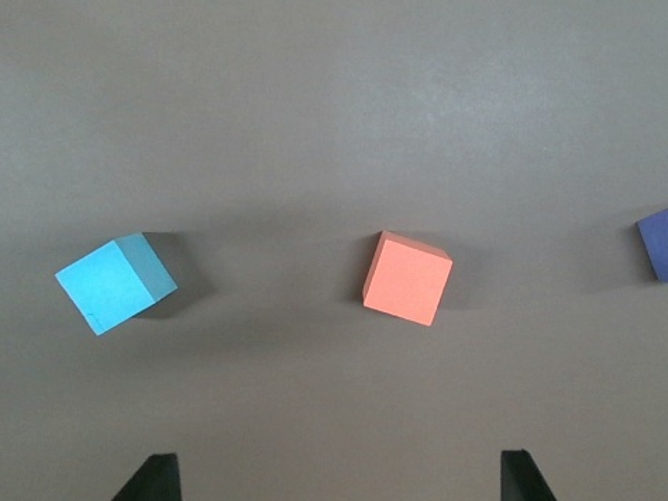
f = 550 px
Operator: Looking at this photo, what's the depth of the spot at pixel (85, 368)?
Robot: 53.5 centimeters
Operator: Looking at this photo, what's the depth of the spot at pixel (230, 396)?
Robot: 53.3 centimeters
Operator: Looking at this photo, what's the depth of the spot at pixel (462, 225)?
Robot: 49.6 centimeters
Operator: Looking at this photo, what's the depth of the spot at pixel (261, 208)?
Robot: 50.3 centimeters
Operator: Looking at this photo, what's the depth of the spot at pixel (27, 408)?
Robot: 54.5 centimeters
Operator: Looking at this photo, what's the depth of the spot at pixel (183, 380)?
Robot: 53.2 centimeters
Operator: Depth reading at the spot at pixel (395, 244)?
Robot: 44.0 centimeters
